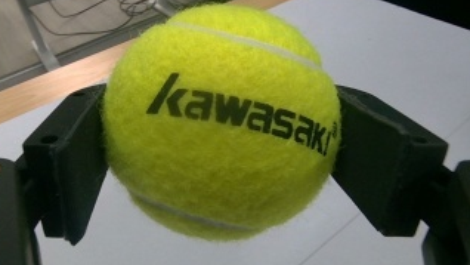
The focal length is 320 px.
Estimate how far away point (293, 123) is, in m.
0.06
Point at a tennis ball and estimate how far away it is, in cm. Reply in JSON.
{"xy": [220, 105], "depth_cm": 6.0}
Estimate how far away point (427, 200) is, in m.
0.07
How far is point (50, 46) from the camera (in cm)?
180.2
